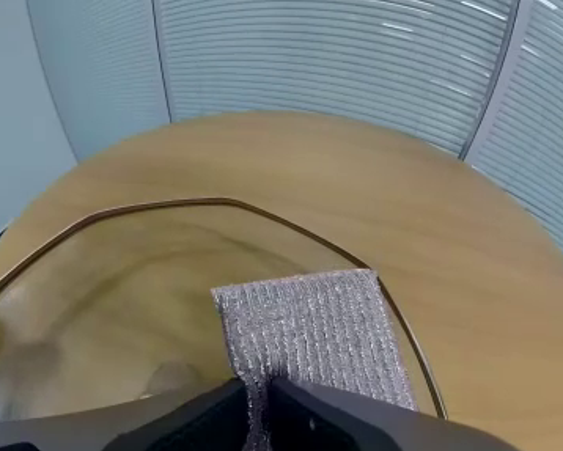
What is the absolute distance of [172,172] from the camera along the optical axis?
1.222ft

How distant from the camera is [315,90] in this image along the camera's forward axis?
0.698 metres

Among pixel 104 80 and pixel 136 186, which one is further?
pixel 104 80

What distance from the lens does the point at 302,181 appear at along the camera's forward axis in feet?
1.202

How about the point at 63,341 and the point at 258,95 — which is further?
the point at 258,95

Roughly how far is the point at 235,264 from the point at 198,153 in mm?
292

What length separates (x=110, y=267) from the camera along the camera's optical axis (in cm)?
21.2

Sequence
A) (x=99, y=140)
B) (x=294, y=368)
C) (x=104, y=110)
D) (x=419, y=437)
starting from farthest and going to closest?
(x=99, y=140)
(x=104, y=110)
(x=294, y=368)
(x=419, y=437)

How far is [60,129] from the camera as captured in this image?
4.101ft

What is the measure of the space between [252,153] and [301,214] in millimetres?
198

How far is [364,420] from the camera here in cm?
5.8

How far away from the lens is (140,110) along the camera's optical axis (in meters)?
0.976

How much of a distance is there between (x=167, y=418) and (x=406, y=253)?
10.91 inches

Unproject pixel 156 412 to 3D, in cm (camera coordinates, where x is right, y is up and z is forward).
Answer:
(-4.0, -6.0, 5.6)

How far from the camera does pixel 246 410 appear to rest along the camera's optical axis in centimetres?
8.5

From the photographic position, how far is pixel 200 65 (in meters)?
0.767

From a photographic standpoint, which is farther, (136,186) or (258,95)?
(258,95)

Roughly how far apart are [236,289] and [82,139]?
181.4 cm

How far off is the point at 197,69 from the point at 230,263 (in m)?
0.861

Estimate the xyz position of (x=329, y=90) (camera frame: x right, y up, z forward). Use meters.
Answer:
(0.146, 0.405, 0.684)

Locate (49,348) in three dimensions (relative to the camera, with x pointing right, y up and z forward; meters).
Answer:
(-0.206, -0.101, 0.135)

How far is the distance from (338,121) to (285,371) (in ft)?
2.217

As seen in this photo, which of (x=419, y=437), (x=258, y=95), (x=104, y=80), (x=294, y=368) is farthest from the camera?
(x=104, y=80)
